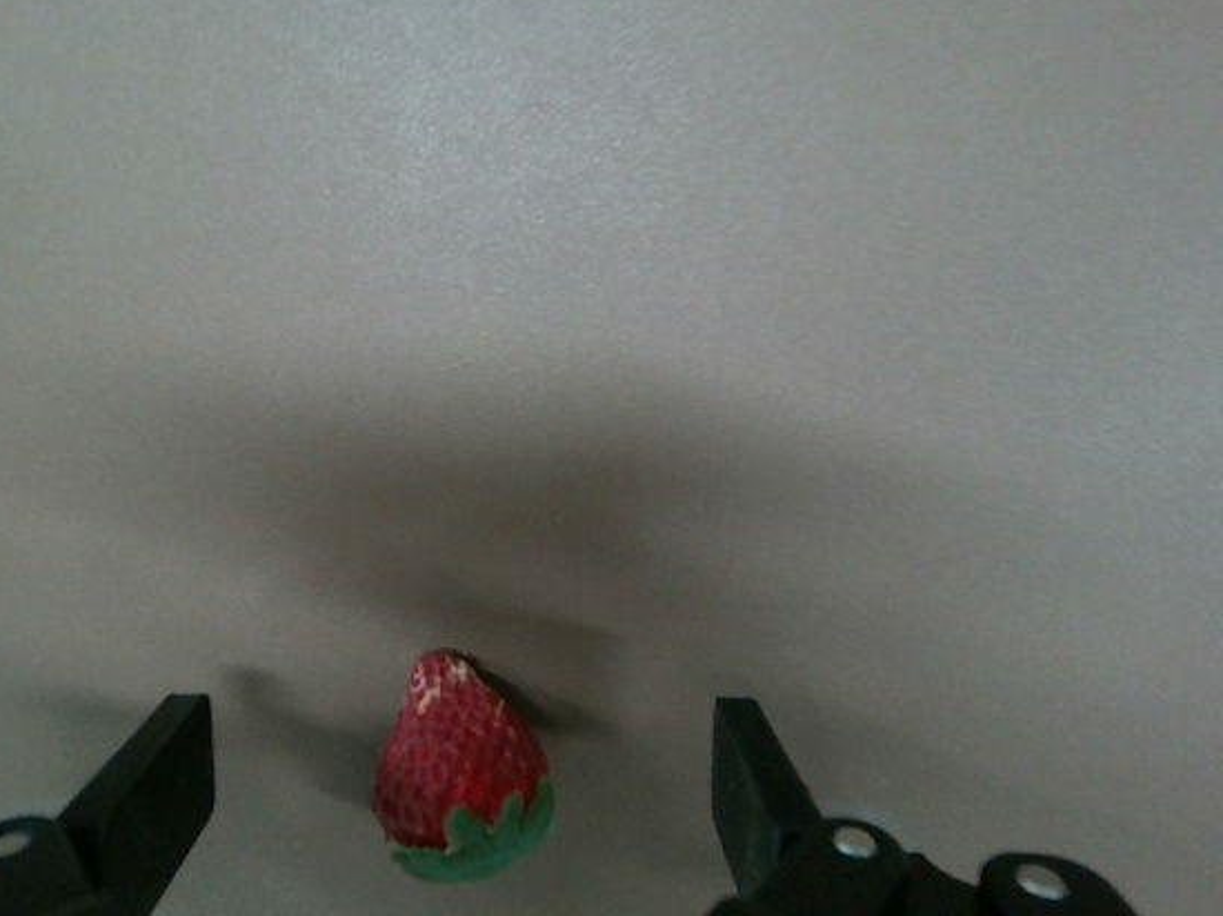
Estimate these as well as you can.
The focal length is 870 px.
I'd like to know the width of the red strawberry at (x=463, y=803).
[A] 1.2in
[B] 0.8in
A
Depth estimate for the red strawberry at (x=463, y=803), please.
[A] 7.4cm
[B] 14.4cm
B
